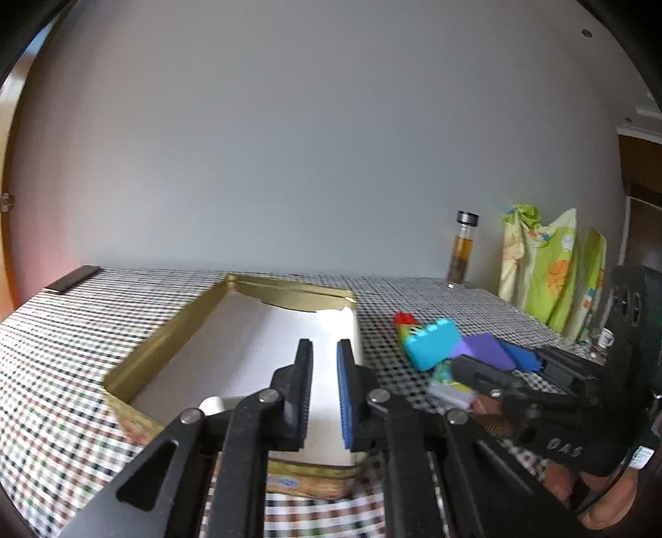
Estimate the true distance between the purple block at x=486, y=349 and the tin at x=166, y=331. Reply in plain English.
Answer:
Measured in 3D, the distance from the purple block at x=486, y=349 to the tin at x=166, y=331 is 0.284 meters.
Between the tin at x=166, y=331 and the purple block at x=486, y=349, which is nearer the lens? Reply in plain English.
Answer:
Looking at the purple block at x=486, y=349 and the tin at x=166, y=331, what sits nearer the lens is the purple block.
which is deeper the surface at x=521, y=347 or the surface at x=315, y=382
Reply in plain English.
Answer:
Comparing the surface at x=521, y=347 with the surface at x=315, y=382, the object at greater depth is the surface at x=315, y=382.
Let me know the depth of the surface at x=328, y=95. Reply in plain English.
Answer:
The estimated depth of the surface at x=328, y=95 from the camera is 0.470 meters.
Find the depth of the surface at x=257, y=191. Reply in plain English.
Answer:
In this image, the depth of the surface at x=257, y=191 is roughly 0.517 meters.
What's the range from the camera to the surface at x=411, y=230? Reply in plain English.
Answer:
The camera is separated from the surface at x=411, y=230 by 0.633 meters.
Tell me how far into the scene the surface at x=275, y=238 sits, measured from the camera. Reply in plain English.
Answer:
In this image, the depth of the surface at x=275, y=238 is roughly 0.560 meters.
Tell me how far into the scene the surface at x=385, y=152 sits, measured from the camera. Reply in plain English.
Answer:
The camera sees the surface at x=385, y=152 at a depth of 0.547 meters.
